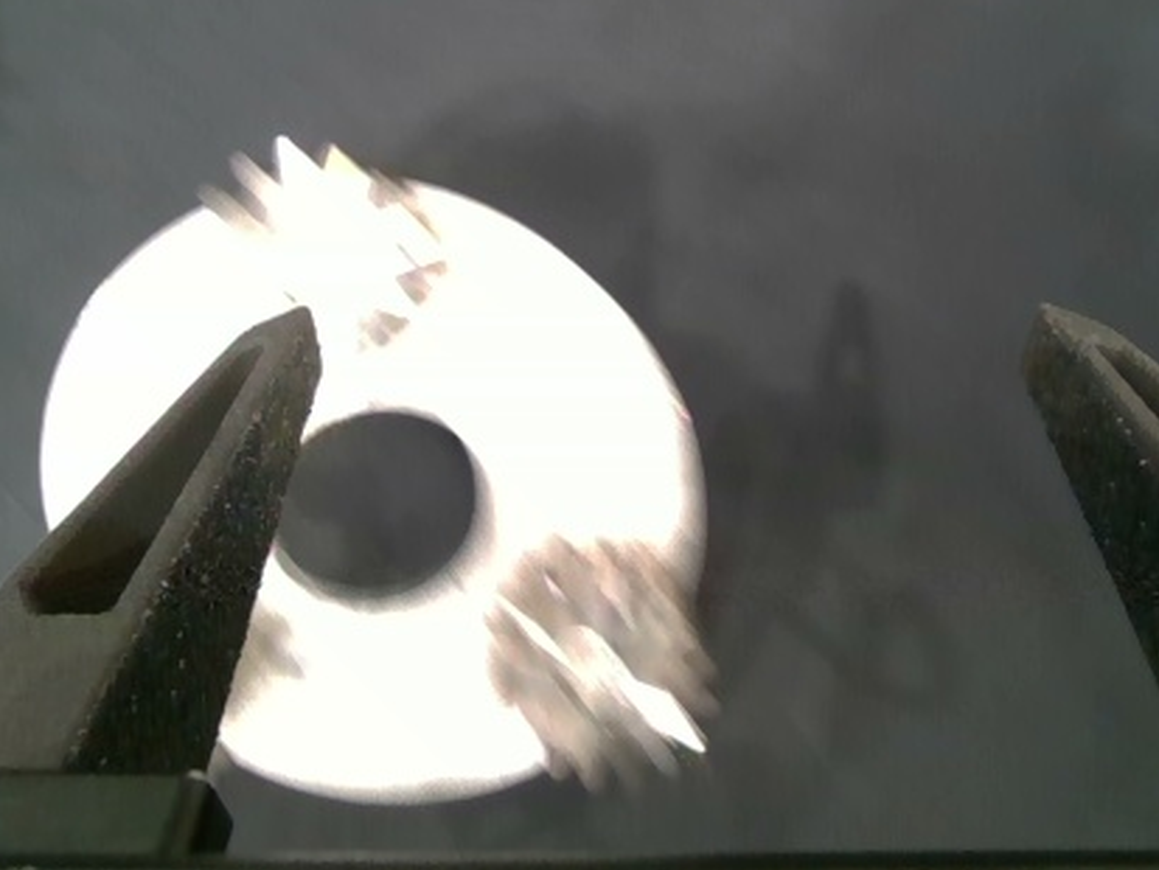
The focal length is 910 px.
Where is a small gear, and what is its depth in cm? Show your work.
Location: (596, 666)
Edge pixels: (503, 697), (692, 625)
Size in pixels = sqrt((692 - 503)**2 + (697 - 625)**2) = 202 px
Physical size ~ 4.7 cm
Depth = focal length * physical size / size in pixels = 910 * 4.7 / 202 = 21.2 cm
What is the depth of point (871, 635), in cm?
21.9
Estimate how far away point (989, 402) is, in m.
0.208
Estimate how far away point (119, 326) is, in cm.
19.3
